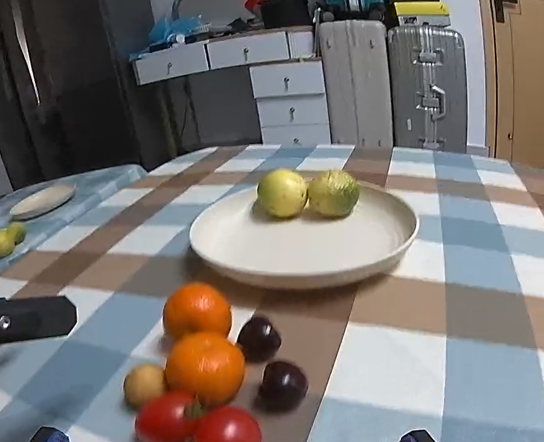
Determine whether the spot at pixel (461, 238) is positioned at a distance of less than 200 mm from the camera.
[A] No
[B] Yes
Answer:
A
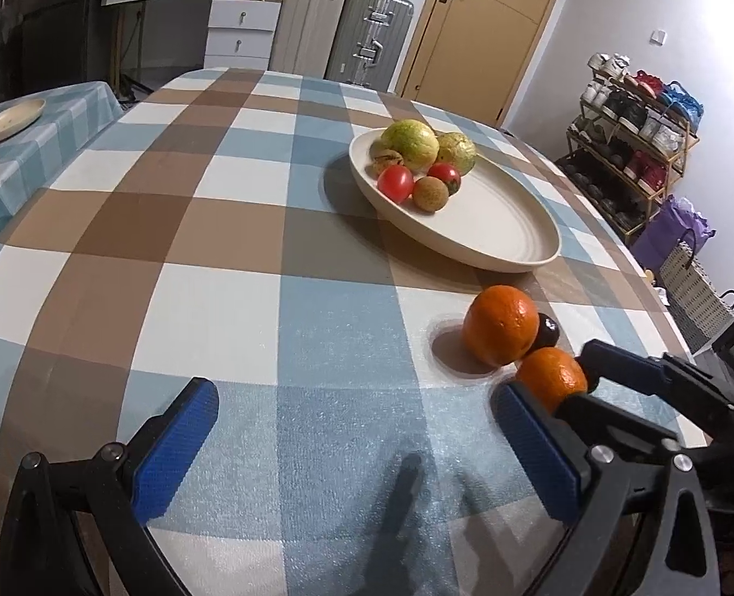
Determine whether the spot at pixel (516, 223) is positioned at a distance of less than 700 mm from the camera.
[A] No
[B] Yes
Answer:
B
